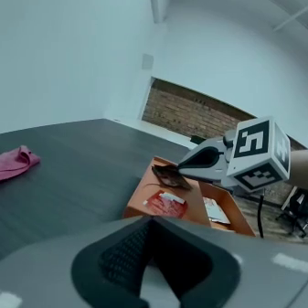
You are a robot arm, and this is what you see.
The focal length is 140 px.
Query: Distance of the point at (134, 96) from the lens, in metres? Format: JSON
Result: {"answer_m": 1.730}
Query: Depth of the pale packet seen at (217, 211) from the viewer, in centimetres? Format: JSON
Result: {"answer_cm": 33.7}
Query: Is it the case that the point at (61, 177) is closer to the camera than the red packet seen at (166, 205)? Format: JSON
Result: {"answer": false}
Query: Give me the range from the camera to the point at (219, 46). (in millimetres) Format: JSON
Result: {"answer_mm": 1481}
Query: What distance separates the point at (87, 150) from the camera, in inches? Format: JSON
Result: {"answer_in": 18.3}
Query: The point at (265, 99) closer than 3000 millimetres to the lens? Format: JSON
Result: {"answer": true}
